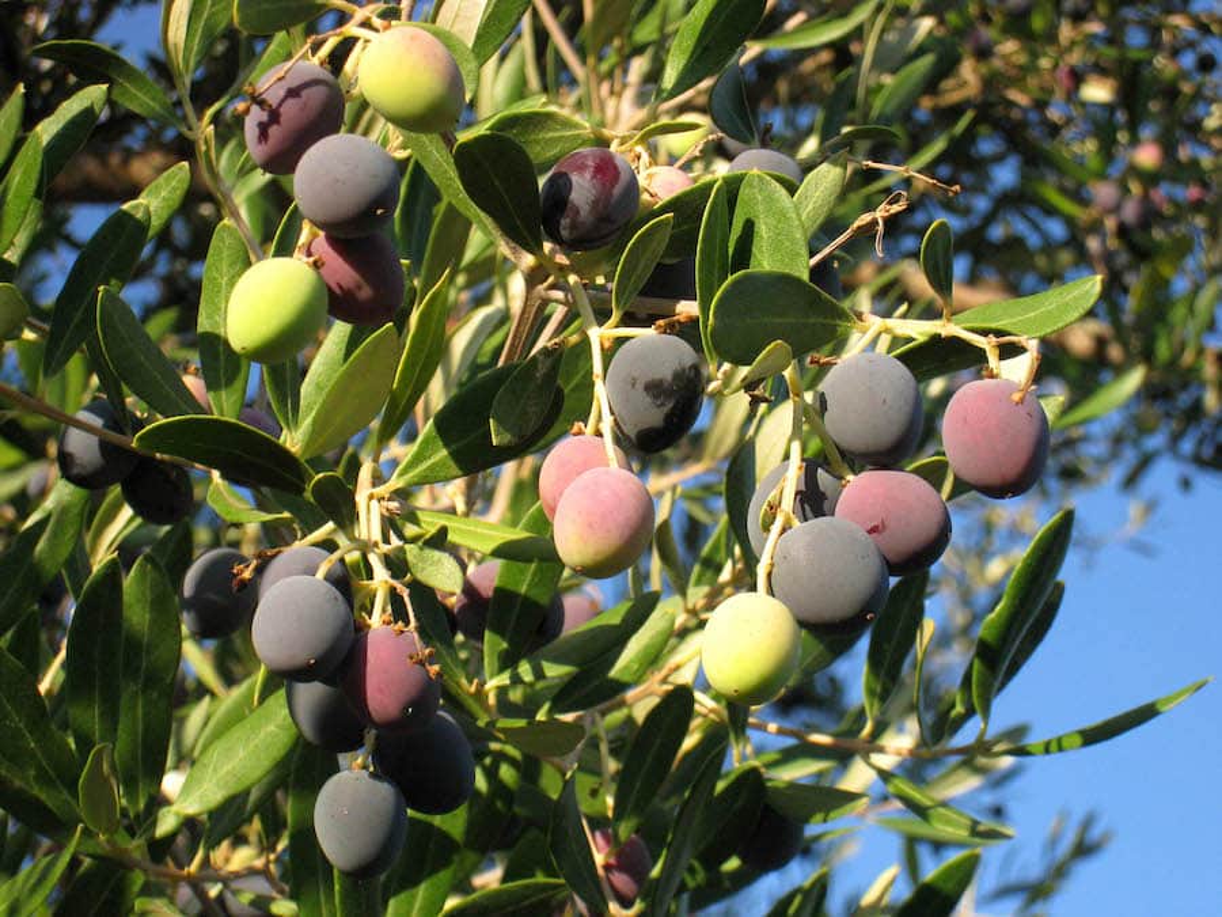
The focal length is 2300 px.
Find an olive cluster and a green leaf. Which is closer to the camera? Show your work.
Olive cluster: at (865, 512), depth ≈ 37.6 cm
Green leaf: at (147, 679), depth ≈ 44.4 cm
Comparison: 37.6 < 44.4
Closer to the camera: olive cluster
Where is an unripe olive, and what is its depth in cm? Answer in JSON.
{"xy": [751, 648], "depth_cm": 36.3}
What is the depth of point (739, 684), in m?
0.365
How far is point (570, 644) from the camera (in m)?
0.459
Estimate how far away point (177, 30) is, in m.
0.442
